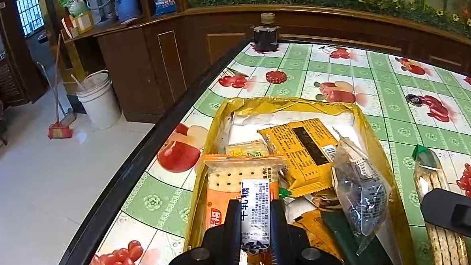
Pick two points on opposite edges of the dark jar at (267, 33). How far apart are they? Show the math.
Physical size ≈ 6.0 cm
Endpoints: (252, 33), (278, 33)
Apparent size = 278 - 252 = 26 px
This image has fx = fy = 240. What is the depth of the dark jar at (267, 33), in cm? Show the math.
Distance from the camera = focal length · physical size / apparent size = 240 · 6.0 / 26 = 55.4 cm
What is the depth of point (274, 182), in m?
0.185
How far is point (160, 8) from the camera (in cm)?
121.4
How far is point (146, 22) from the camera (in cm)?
117.1
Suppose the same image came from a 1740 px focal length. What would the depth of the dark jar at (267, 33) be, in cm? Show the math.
Distance from the camera = focal length · physical size / apparent size = 1740 · 6.0 / 26 = 401.5 cm
